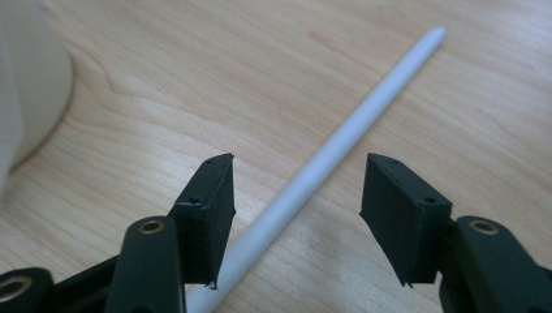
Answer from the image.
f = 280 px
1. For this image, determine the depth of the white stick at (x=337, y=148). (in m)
0.145 m.
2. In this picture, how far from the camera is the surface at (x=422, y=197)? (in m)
0.069 m.
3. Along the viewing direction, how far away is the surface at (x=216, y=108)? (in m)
0.159 m.
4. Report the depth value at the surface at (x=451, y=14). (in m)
0.206 m.
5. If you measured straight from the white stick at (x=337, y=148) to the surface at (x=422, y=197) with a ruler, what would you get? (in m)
0.077 m.
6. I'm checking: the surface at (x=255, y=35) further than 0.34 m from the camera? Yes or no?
No.
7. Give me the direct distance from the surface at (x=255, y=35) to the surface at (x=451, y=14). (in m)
0.145 m.
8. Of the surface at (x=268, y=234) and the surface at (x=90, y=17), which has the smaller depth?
The surface at (x=268, y=234).
